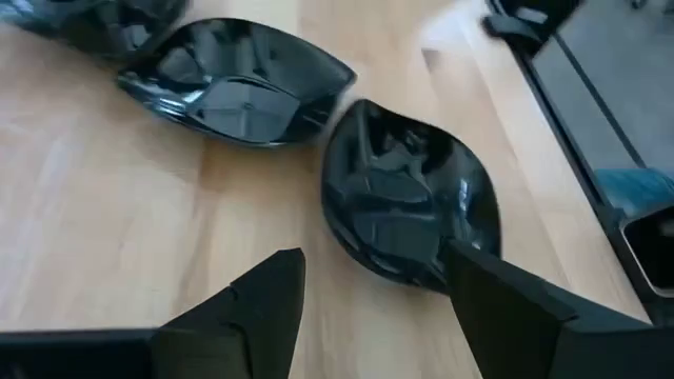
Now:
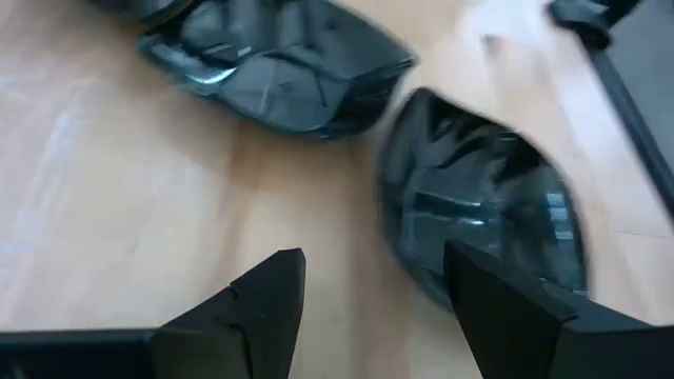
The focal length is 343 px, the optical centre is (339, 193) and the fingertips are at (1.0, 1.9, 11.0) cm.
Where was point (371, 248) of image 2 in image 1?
[322, 238]
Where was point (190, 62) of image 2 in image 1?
[162, 91]
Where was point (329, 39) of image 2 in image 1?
[279, 66]
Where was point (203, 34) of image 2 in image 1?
[172, 67]
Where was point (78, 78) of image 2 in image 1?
[67, 111]
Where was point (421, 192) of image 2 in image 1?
[364, 187]
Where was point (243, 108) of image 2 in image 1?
[209, 128]
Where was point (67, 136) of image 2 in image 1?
[60, 160]
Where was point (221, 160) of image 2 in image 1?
[193, 172]
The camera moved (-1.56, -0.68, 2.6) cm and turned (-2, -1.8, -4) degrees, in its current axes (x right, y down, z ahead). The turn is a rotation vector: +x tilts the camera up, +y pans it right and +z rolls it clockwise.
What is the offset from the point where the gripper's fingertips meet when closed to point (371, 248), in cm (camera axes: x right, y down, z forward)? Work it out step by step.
Match in image 1: (322, 238)
Lens distortion: small
Without the rotation = (322, 238) rotated by (2, 1.8, 4) degrees = (330, 225)
Disparity in x = 330 - 371 = -41 px
Pixels from centre = 330 - 339 = -9 px
Depth = (focal length * move right - pixels from centre * move ahead) / disparity = (343 * (-1.56) - (-9) * 2.6) / (-41) = (-535.08 - (-23.4)) / (-41) = -511.68 / (-41) = 12.5 cm
Right of the camera = (x - centre x) * depth / focal length = (371 - 339) * 12.5 / 343 = 1.2 cm
Down from the camera = (y - centre y) * depth / focal length = (248 - 193) * 12.5 / 343 = 2.0 cm
From the fingertips = (right, down, depth) - fingertips = (1.2, 2.0, 12.5) - (1.0, 1.9, 11.0) = (0.2, 0.1, 1.5) cm
Would the fingertips close on that exact spot? maybe
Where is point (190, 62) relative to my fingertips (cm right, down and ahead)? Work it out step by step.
Match in image 1: (162, 91)
Lens distortion: small
Without the rotation = (162, 91) rotated by (2, 1.8, 4) degrees = (181, 68)
Disparity in x = 181 - 190 = -9 px, too small to triangulate
Estimated depth ≈ 12.9 cm
Right of the camera = (x - centre x) * depth / focal length = (190 - 339) * 12.9 / 343 = -5.6 cm
Down from the camera = (y - centre y) * depth / focal length = (62 - 193) * 12.9 / 343 = -4.9 cm
From the fingertips = (right, down, depth) - fingertips = (-5.6, -4.9, 12.9) - (1.0, 1.9, 11.0) = (-6.6, -6.8, 1.9) cm
Would the fingertips close on that exact spot? no
